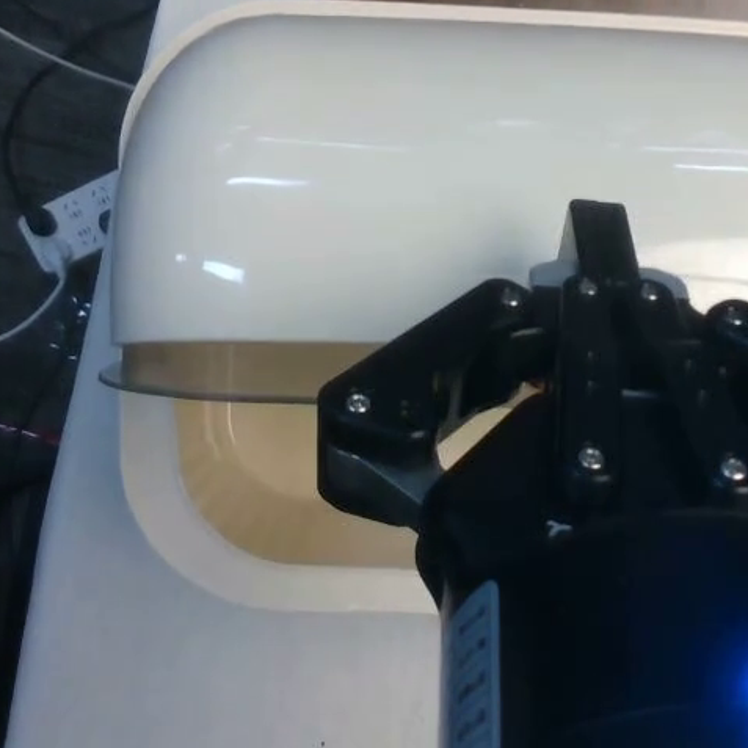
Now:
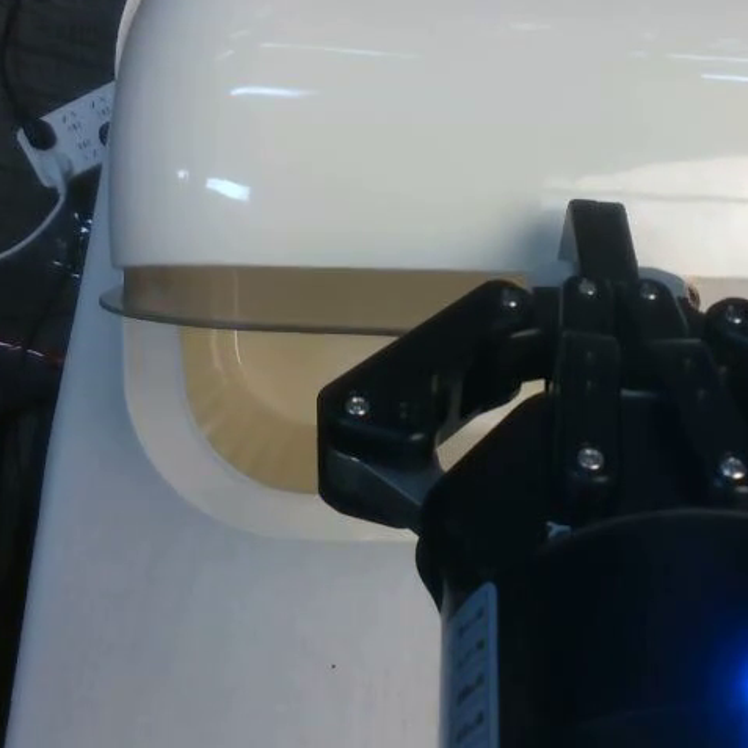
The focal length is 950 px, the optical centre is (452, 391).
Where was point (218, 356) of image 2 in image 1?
[211, 430]
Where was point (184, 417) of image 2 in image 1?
[177, 489]
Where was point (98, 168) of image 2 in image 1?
[97, 254]
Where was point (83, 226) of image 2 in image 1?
[81, 310]
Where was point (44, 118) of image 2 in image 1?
[46, 206]
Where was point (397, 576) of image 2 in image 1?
[387, 649]
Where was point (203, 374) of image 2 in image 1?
[196, 447]
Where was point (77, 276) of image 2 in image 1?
[74, 358]
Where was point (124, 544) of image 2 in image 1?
[115, 620]
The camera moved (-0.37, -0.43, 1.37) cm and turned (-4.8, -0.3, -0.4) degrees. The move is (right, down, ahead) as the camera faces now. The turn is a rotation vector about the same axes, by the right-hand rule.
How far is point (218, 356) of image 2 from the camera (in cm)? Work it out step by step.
Match in image 1: (211, 430)
Lens distortion: small
With the camera's turn undone = (211, 430) rotated by (4.8, 0.3, 0.4) degrees = (216, 349)
Shift in y = 349 - 356 = -7 px, too small to triangulate
Depth ≈ 51.1 cm
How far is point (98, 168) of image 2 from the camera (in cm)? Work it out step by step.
Match in image 1: (97, 254)
Lens distortion: small
With the camera's turn undone = (97, 254) rotated by (4.8, 0.3, 0.4) degrees = (98, 169)
Shift in y = 169 - 168 = 1 px, too small to triangulate
Depth ≈ 125.4 cm
